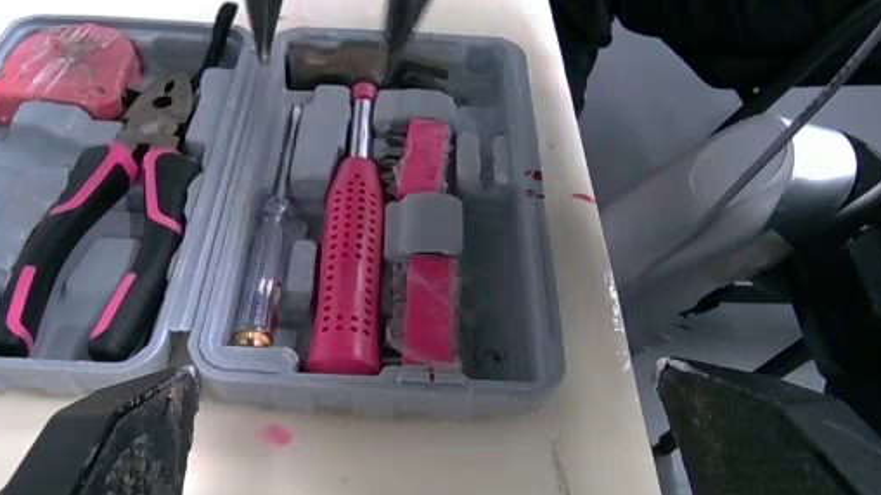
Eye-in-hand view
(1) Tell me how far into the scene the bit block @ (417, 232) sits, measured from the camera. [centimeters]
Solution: 25 centimeters
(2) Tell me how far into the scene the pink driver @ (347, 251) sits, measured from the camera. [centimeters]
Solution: 24 centimeters
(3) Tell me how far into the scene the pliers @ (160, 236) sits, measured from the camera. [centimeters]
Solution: 24 centimeters
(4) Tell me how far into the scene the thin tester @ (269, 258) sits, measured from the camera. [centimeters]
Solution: 24 centimeters
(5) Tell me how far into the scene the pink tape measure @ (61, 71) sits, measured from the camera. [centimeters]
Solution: 29 centimeters
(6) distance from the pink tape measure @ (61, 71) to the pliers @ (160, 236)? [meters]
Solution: 0.11 meters
